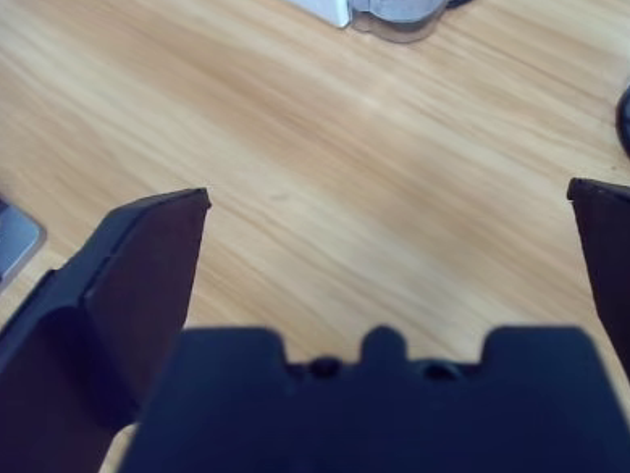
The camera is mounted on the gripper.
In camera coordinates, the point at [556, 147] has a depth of 344 mm.
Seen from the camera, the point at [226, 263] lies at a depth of 361 mm.
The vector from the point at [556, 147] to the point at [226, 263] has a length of 262 mm.
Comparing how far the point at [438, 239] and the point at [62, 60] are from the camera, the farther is the point at [62, 60].
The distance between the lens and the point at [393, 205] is 352 mm.
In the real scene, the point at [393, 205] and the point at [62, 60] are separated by 316 mm, point to point.
